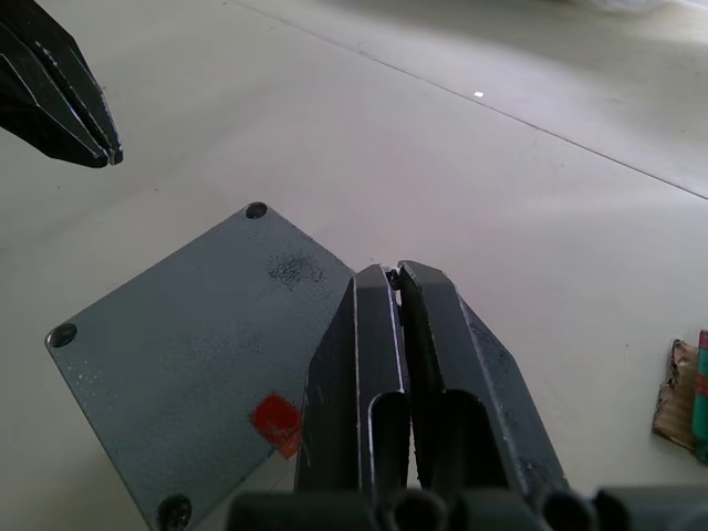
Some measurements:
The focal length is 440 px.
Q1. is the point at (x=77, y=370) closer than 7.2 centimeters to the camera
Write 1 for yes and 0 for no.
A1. 0

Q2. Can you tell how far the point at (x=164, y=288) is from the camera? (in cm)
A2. ~12.7 centimeters.

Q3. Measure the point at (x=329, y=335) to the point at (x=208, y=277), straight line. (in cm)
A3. ~6.6 centimeters.

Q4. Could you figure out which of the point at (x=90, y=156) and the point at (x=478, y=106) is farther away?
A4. The point at (x=478, y=106).

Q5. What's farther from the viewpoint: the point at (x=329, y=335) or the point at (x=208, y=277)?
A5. The point at (x=208, y=277).

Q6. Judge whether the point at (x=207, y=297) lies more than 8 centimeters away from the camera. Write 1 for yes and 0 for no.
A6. 1

